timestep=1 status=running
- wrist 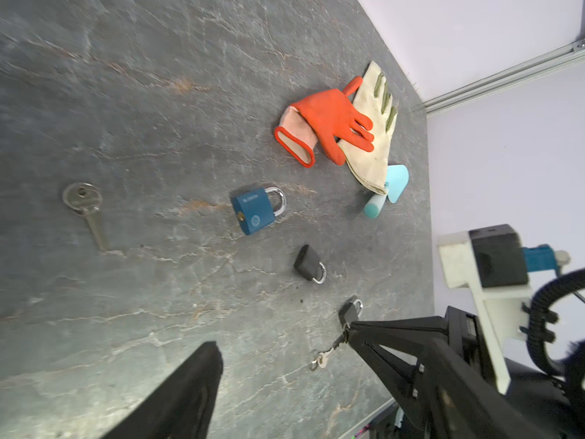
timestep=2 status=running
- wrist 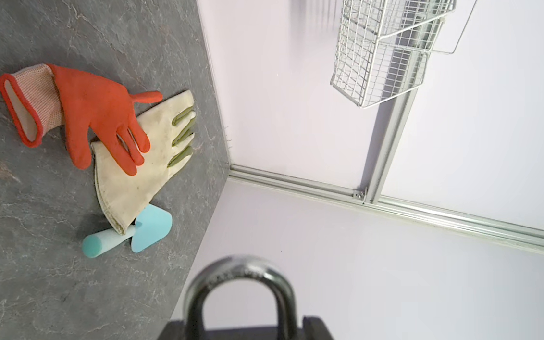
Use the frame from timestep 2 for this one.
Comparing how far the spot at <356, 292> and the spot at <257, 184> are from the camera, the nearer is the spot at <356, 292>.
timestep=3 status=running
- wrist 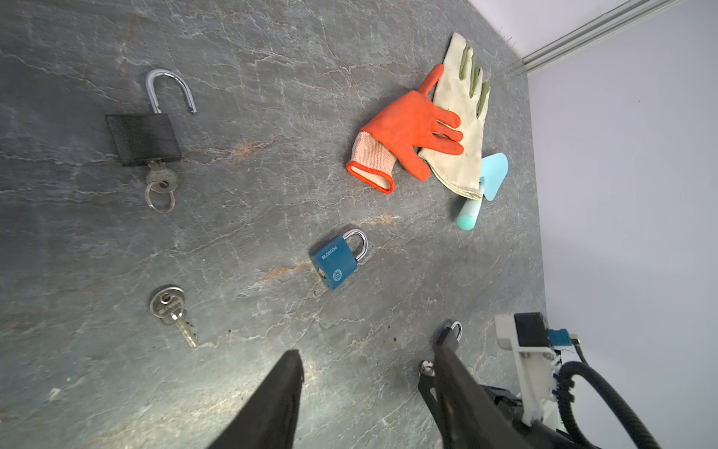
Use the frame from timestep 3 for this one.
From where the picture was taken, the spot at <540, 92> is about 0.671 m away.
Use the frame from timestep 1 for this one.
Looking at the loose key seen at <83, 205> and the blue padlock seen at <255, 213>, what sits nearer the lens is the loose key.
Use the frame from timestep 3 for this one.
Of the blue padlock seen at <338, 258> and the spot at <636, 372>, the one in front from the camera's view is the blue padlock seen at <338, 258>.
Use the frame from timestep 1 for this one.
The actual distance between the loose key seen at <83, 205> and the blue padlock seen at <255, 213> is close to 0.125 m.
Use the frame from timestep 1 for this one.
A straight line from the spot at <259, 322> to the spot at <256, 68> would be 0.264 m long.
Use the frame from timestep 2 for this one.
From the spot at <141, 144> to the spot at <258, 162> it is 0.530 m.
